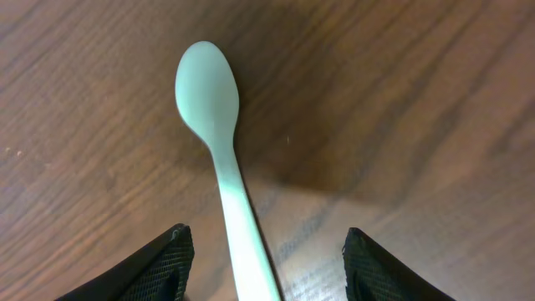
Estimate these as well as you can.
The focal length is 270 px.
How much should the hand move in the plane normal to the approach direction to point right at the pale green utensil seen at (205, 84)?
30 mm to the left, 44 mm up

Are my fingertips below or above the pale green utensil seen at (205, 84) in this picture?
below

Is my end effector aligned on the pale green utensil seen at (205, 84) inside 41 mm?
no

